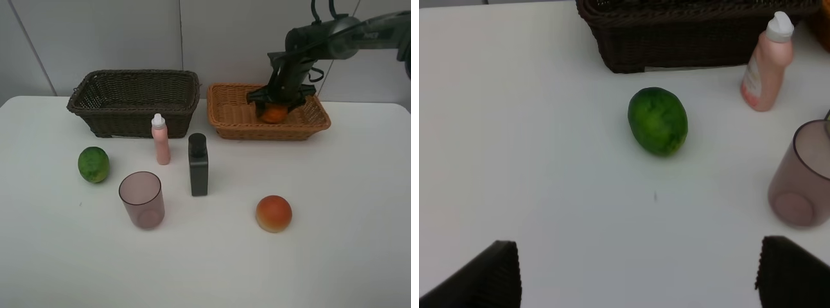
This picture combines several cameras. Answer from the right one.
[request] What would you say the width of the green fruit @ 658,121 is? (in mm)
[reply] About 64 mm, judging by the image.
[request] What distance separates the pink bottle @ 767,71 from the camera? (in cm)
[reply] Looks like 44.5 cm.
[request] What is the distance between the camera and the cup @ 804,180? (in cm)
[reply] About 33.7 cm from the camera.
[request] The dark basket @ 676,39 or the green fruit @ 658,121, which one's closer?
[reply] The green fruit.
